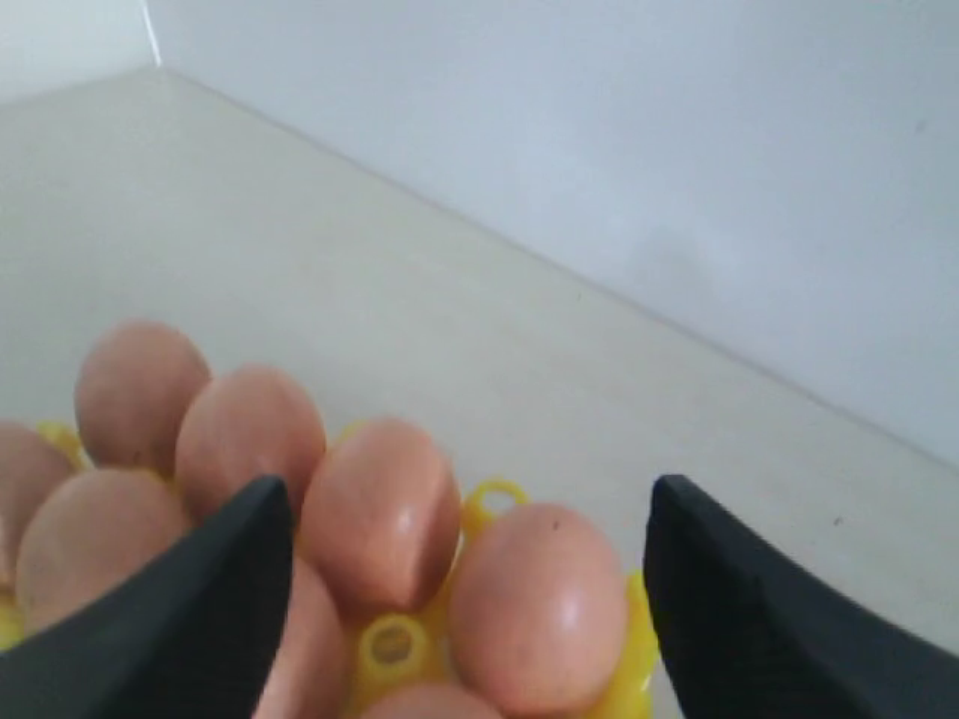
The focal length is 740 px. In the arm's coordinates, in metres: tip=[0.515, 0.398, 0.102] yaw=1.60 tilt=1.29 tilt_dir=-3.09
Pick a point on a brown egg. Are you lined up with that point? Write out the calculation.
Brown egg: pixel (537, 598)
Where the gripper would land if lowered straight down: (485, 712)
Gap right in the picture ≈ 0.012 m
Gap up in the picture ≈ 0.019 m
Picture right, in the arm's axes = (cos(yaw), sin(yaw)) = (cos(1.60), sin(1.60)) = (-0.029, 1.000)
Picture up, in the arm's axes = (-sin(yaw), cos(yaw)) = (-1.000, -0.029)
Move = gap right · picture right + gap up · picture up = 0.012 · (-0.029, 1.000) + 0.019 · (-1.000, -0.029) = (-0.019, 0.011) m
New position = tip + move = (0.515, 0.398) + (-0.019, 0.011) = (0.496, 0.409) m
Length of the move = √((-0.019)² + 0.011²) = 0.022 m
Lined up (within 0.02 m)? 0.022 ≥ 0.02, so no
